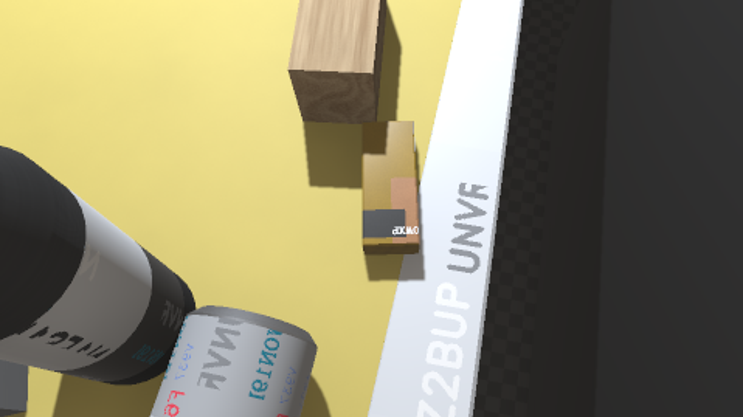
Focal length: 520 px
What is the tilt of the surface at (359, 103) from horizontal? 90°.
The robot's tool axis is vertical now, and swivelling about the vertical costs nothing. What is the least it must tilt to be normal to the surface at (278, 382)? 48°.
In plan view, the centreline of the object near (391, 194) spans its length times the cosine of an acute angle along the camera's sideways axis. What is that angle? 89°.
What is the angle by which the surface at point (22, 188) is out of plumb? 26°.
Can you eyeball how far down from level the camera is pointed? 64°.
